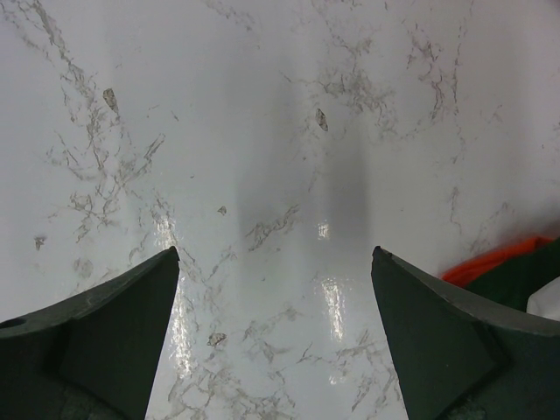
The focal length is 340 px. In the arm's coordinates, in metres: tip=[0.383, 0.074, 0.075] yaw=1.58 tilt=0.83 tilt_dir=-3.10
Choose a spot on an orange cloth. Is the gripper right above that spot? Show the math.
Orange cloth: pixel (459, 276)
Spot straight below the gripper: (278, 241)
Error right in the image ~ 0.109 m
Error up in the image ~ -0.021 m
Image right, in the arm's axes = (cos(yaw), sin(yaw)) = (cos(1.58), sin(1.58)) = (-0.009, 1.000)
Image up, in the arm's axes = (-sin(yaw), cos(yaw)) = (-1.000, -0.009)
Move = error right * image right + error up * image up = 0.109 * (-0.009, 1.000) + (-0.021) * (-1.000, -0.009) = (0.020, 0.109) m
New position = tip + move = (0.383, 0.074) + (0.020, 0.109) = (0.403, 0.183) m
Length of the move = sqrt(0.020**2 + 0.109**2) = 0.111 m
Lined up (within 0.02 m)? 0.111 >= 0.02, so no
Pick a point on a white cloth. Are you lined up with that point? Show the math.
White cloth: pixel (543, 304)
Spot straight below the gripper: (278, 241)
Error right in the image ~ 0.136 m
Error up in the image ~ -0.028 m
Image right, in the arm's axes = (cos(yaw), sin(yaw)) = (cos(1.58), sin(1.58)) = (-0.009, 1.000)
Image up, in the arm's axes = (-sin(yaw), cos(yaw)) = (-1.000, -0.009)
Move = error right * image right + error up * image up = 0.136 * (-0.009, 1.000) + (-0.028) * (-1.000, -0.009) = (0.027, 0.136) m
New position = tip + move = (0.383, 0.074) + (0.027, 0.136) = (0.410, 0.210) m
Length of the move = sqrt(0.027**2 + 0.136**2) = 0.139 m
Lined up (within 0.02 m)? 0.139 >= 0.02, so no
